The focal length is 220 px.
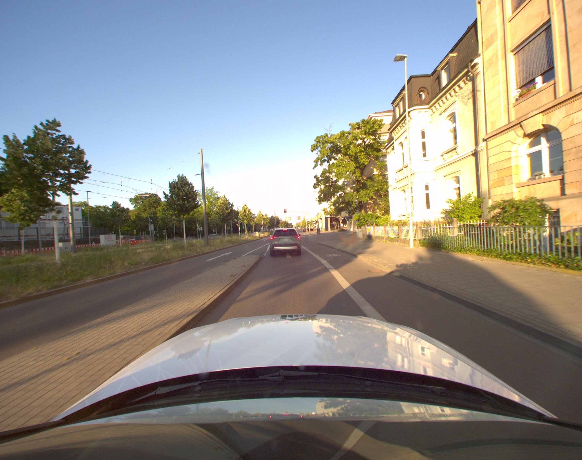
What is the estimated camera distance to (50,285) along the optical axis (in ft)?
22.5

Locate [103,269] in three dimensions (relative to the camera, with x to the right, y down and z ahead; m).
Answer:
(-8.16, 1.69, 10.01)

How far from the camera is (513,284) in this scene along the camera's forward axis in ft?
15.5

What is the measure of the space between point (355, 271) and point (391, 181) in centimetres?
1920

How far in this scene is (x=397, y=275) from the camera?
702 centimetres

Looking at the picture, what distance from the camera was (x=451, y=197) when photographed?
574 inches

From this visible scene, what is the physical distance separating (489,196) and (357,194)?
17.0 metres

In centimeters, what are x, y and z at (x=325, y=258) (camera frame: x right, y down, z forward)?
(176, 143, 1125)

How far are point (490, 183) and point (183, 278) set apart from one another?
14917 millimetres

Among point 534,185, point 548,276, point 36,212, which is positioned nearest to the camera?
point 548,276

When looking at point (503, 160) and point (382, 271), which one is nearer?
point (382, 271)

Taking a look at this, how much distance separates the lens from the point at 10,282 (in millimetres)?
6922

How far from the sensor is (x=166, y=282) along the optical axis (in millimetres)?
7215

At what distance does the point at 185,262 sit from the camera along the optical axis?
40.3 ft

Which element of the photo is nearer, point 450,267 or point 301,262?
point 450,267

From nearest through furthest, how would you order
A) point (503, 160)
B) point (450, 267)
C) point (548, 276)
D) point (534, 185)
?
point (548, 276) → point (450, 267) → point (534, 185) → point (503, 160)

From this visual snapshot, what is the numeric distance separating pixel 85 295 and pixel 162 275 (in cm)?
275

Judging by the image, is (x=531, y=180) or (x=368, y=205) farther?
(x=368, y=205)

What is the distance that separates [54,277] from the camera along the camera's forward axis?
6.94 metres

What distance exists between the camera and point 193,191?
18825 millimetres

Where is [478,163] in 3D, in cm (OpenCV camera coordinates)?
(1014, -355, 1188)

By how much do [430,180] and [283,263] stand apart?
1276cm

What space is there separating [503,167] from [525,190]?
1.49 meters
